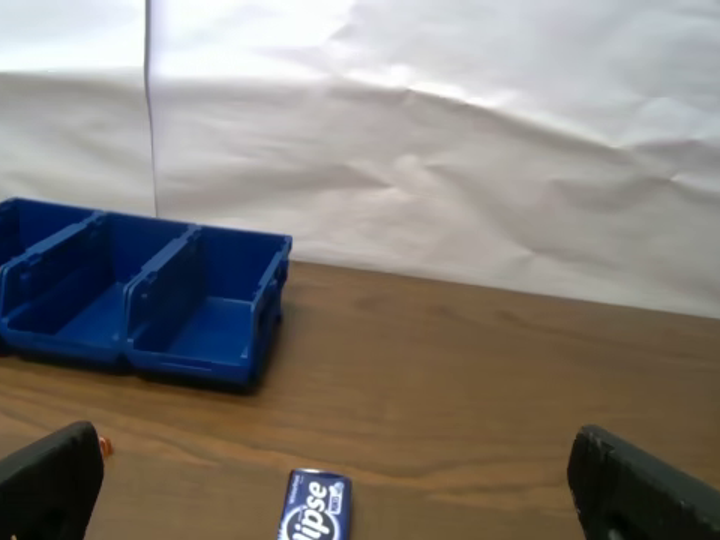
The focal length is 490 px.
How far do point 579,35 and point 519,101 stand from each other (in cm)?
8.5

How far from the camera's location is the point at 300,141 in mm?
572

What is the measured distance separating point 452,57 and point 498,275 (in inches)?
10.51

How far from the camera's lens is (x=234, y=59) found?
1.772 ft

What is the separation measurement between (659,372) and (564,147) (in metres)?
0.259

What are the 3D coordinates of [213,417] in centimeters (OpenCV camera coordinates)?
(-11.0, 11.1, 36.4)

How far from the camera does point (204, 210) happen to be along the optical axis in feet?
2.019

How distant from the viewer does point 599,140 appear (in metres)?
0.556

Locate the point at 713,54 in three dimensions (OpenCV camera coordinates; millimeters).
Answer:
(364, -222, 520)

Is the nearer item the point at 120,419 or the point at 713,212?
the point at 120,419

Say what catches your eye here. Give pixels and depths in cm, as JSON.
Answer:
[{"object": "white sheet", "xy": [464, 137], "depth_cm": 56.3}]

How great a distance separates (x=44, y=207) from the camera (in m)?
0.494

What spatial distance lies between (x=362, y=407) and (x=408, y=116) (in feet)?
1.078

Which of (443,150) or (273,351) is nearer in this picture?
(273,351)

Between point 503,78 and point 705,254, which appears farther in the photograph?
point 705,254

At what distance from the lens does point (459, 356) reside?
0.485 metres

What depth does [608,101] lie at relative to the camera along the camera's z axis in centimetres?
54.1

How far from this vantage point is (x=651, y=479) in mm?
77
